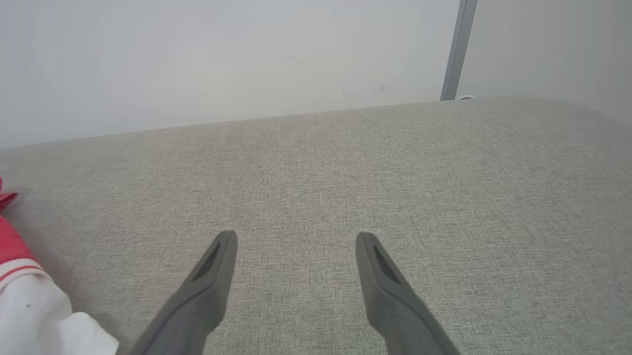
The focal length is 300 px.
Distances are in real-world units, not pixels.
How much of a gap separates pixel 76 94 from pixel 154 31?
18.2cm

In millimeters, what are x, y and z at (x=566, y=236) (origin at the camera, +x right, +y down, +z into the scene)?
(156, 37, 199)

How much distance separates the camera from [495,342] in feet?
0.50

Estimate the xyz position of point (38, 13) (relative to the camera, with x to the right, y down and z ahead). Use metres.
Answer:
(-0.399, -0.239, 0.404)

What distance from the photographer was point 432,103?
1.218ft

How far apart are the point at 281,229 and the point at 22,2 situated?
51.9cm

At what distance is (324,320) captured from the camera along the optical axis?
0.16 m

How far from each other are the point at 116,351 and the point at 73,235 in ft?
0.39

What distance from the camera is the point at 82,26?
1.385 ft

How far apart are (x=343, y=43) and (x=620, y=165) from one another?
0.36m

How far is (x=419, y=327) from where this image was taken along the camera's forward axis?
0.07m

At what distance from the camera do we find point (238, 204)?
0.756 feet

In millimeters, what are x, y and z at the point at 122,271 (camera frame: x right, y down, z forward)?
(-126, 61, 188)

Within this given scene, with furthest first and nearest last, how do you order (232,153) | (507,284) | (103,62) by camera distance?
(103,62) → (232,153) → (507,284)

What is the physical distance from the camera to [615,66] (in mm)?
589

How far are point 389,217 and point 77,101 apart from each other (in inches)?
21.61

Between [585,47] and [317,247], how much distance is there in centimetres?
66.0

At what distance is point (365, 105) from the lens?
53.9 centimetres

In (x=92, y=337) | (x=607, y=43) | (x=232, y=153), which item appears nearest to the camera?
(x=92, y=337)

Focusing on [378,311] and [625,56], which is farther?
[625,56]

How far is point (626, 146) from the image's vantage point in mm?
284

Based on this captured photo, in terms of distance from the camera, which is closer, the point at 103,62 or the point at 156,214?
the point at 156,214
